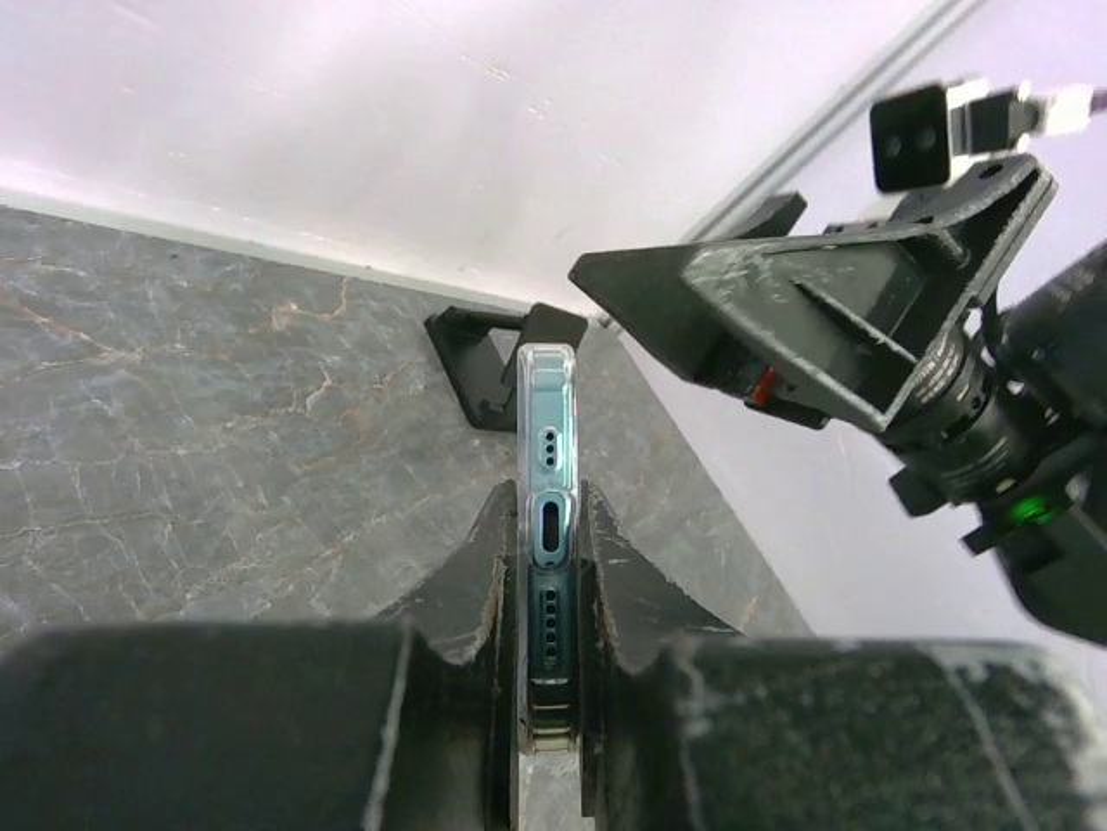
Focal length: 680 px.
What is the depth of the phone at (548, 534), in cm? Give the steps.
Physical span: about 7.0 cm
Edges: (547, 345), (550, 748)
Span in the image = sqrt((550 - 547)^2 + (748 - 345)^2) = 403 px
Distance = focal length * physical span / span in the image = 680 * 7.0 / 403 = 11.8 cm
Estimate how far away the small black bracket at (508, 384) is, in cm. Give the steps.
Physical span: about 9.6 cm
Edges: (506, 313), (510, 431)
Span in the image = sqrt((510 - 506)^2 + (431 - 313)^2) = 118 px
Distance = focal length * physical span / span in the image = 680 * 9.6 / 118 = 55.3 cm
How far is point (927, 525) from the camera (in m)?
0.716
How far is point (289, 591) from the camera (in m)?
0.333
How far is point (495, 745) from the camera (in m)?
0.076
